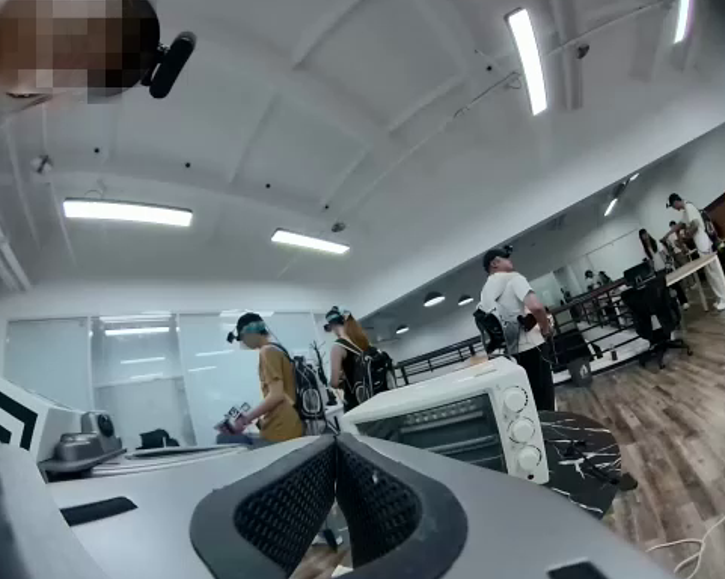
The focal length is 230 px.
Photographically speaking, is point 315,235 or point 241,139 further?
point 315,235

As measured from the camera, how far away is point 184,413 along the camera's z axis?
6.607ft

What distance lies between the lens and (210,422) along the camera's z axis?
213.0cm

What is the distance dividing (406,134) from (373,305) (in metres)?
2.834

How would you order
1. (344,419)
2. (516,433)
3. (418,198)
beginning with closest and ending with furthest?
1. (516,433)
2. (344,419)
3. (418,198)

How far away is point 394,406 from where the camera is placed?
454 mm

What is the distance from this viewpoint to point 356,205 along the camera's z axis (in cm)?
363.2

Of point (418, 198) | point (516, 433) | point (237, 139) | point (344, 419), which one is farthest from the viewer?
point (418, 198)

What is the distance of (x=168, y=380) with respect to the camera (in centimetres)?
209.7

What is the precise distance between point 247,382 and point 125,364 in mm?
1668

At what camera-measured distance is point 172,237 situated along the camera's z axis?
2.613 meters

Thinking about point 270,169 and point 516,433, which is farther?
point 270,169

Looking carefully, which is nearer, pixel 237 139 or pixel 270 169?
pixel 237 139

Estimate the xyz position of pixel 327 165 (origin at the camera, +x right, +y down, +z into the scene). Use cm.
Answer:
(-44.5, -174.1, 302.0)

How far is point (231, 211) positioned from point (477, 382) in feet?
11.411

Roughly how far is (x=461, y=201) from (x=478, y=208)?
0.929 ft

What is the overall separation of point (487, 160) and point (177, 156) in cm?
403.6

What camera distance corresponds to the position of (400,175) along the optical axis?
10.975 ft

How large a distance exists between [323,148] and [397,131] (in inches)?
39.73

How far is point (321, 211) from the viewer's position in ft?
12.199

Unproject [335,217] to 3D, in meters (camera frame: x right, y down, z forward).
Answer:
(-0.435, -1.204, 3.772)

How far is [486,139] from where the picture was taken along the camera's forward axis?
9.472ft

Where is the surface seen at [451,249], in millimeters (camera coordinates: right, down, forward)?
(1398, -646, 3557)
